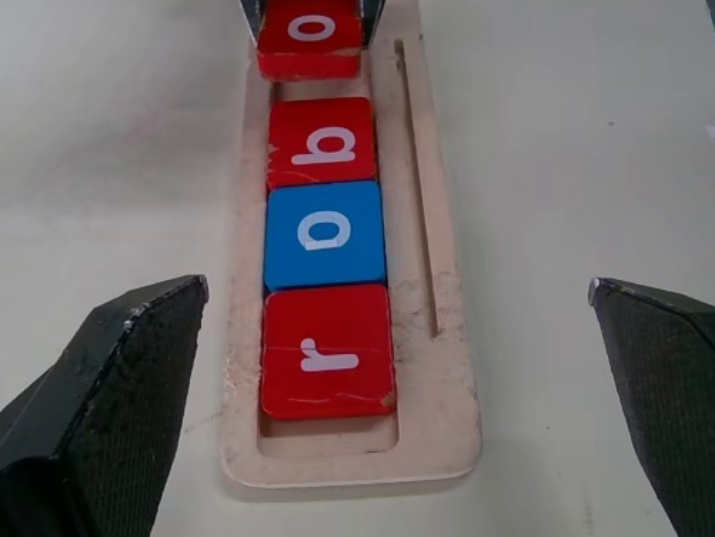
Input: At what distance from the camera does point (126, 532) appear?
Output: About 70 mm
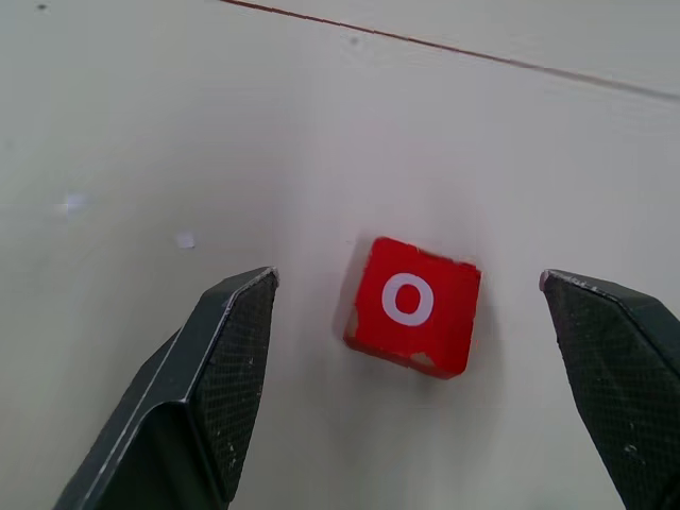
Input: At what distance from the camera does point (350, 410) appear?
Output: About 106 mm
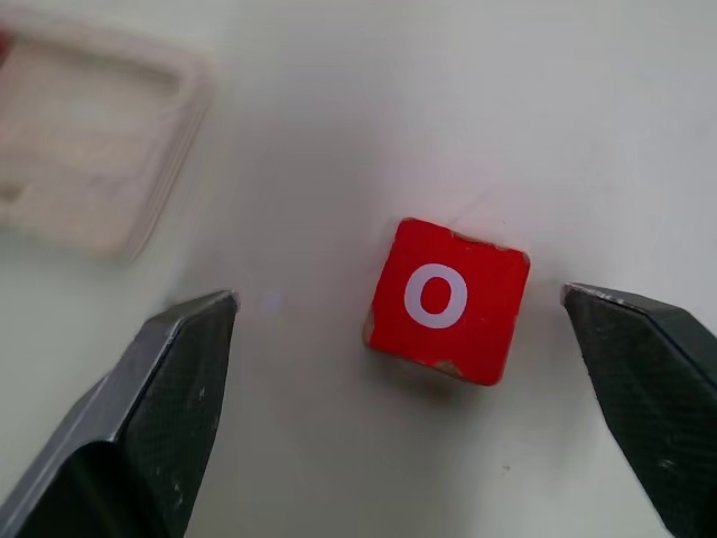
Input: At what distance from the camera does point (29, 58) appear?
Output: About 118 mm
